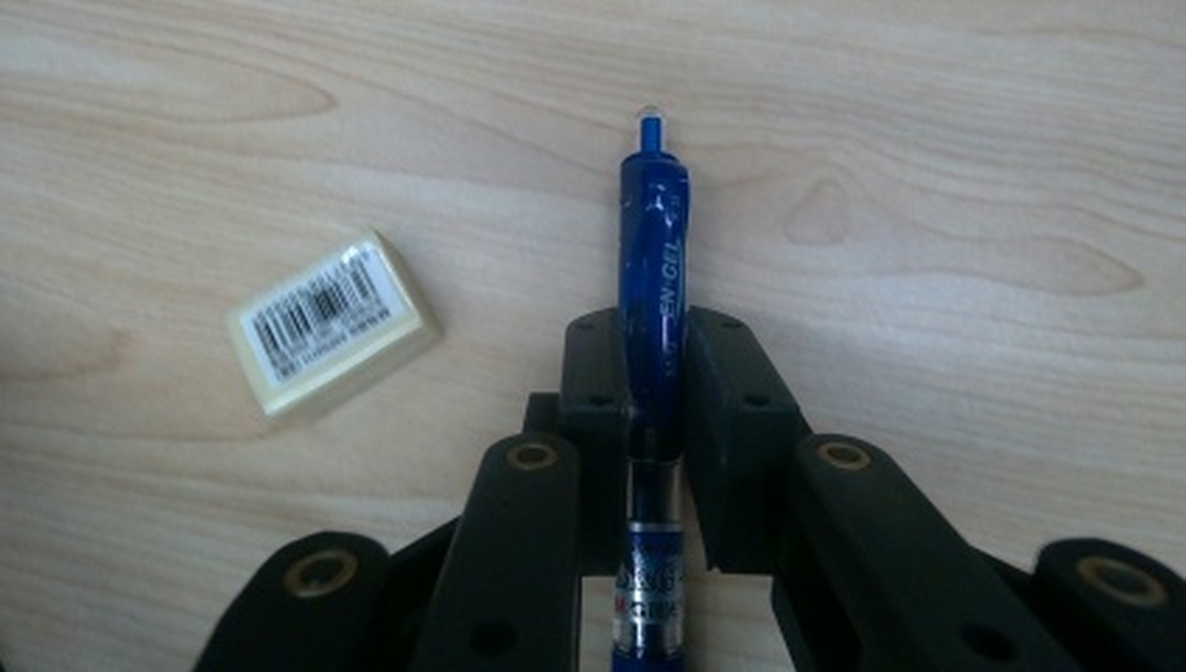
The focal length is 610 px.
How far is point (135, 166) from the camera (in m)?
0.132
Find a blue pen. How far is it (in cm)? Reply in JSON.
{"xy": [647, 592], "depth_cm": 8.4}
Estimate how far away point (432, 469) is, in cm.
11.4
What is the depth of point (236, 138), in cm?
13.2
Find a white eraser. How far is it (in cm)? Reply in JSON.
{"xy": [328, 329], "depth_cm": 10.7}
